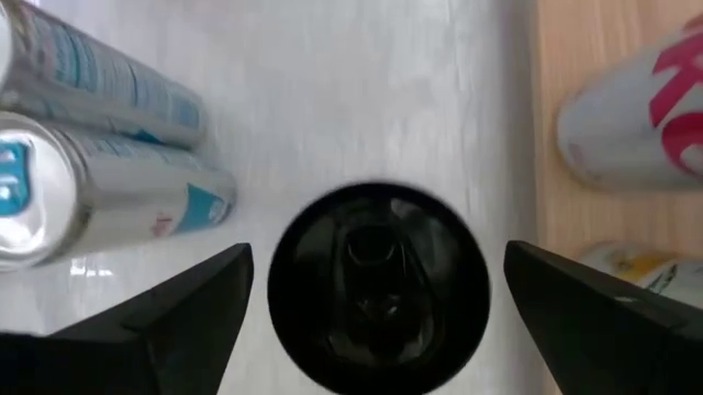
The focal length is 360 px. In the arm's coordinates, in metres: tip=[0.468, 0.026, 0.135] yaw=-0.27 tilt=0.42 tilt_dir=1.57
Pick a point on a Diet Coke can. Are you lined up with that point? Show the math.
Diet Coke can: at (631, 120)
Spot straight below the gripper: (387, 232)
Offset right in the image ≈ 0.093 m
Offset up in the image ≈ 0.050 m
Image right, in the arm's axes = (cos(yaw), sin(yaw)) = (cos(-0.27), sin(-0.27)) = (0.964, -0.267)
Image up, in the arm's axes = (-sin(yaw), cos(yaw)) = (0.267, 0.964)
Move = offset right × image right + offset up × image up = 0.093 × (0.964, -0.267) + 0.050 × (0.267, 0.964) = (0.103, 0.023) m
Target = tip + move = (0.468, 0.026) + (0.103, 0.023) = (0.571, 0.049) m
Distance to move = √(0.103² + 0.023²) = 0.106 m
Lined up (within 0.02 m)? 0.106 ≥ 0.02, so no
